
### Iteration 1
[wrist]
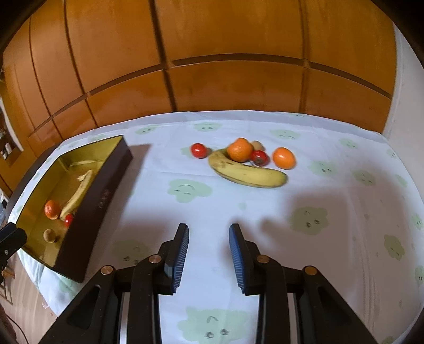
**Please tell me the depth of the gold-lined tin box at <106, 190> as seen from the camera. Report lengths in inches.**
8.9 in.


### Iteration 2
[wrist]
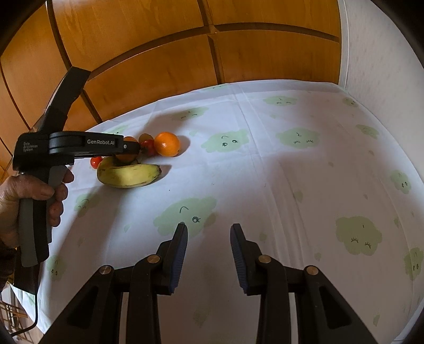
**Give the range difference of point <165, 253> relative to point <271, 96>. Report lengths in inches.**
-8.0 in.

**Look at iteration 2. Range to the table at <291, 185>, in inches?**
6.3 in.


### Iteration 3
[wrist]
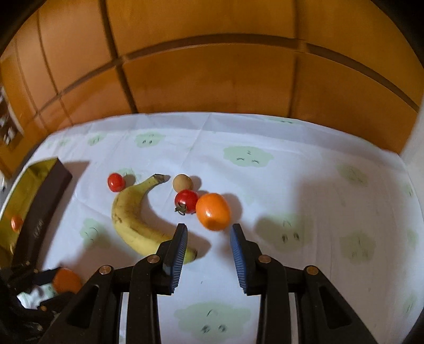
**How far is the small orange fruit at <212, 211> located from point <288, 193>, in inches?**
3.9 in.

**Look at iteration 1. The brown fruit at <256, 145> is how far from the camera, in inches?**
10.8 in.

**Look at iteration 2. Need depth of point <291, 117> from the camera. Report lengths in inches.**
9.1 in.

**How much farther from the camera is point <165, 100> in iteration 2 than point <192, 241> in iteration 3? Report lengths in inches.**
7.5 in.

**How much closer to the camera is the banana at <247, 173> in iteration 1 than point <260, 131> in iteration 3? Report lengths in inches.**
1.7 in.

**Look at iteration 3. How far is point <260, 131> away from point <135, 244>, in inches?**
9.9 in.

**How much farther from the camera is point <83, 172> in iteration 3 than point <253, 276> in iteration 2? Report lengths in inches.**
7.3 in.

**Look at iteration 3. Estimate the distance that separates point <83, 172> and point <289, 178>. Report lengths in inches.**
14.1 in.

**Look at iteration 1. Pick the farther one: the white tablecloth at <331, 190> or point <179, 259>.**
The white tablecloth at <331, 190>.

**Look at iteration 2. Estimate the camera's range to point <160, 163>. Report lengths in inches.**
8.7 in.

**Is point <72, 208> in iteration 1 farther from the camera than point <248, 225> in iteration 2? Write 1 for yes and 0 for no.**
1

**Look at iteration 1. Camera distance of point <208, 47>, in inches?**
12.2 in.

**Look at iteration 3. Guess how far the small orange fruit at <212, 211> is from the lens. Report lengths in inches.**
6.1 in.

